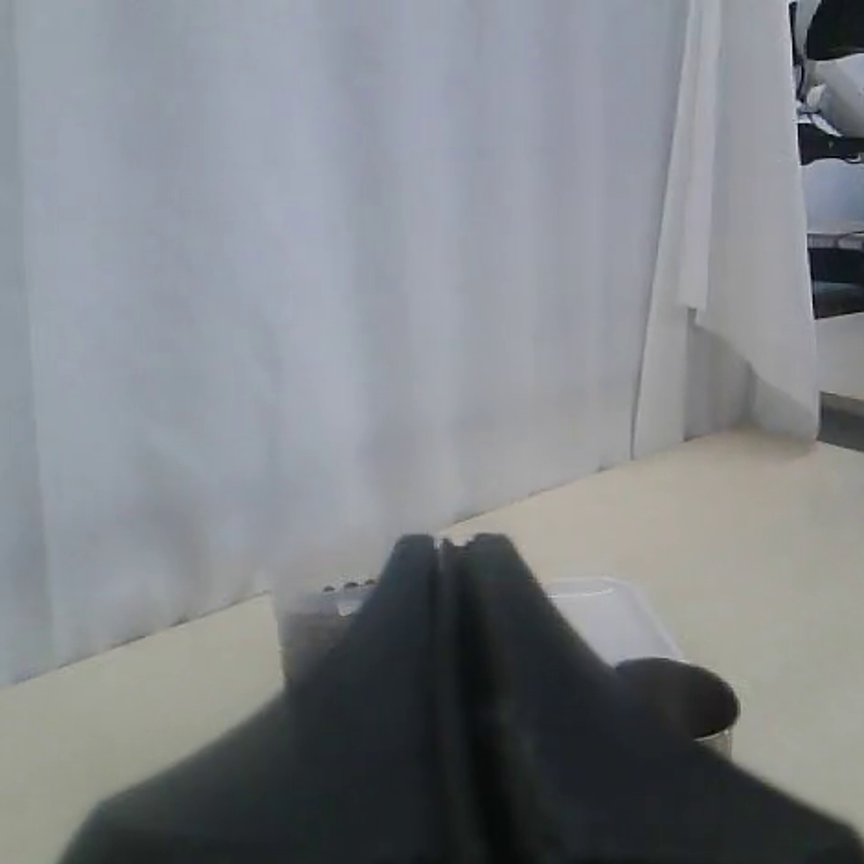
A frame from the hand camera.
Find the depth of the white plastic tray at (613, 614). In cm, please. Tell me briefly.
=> Approximately 74.4 centimeters.
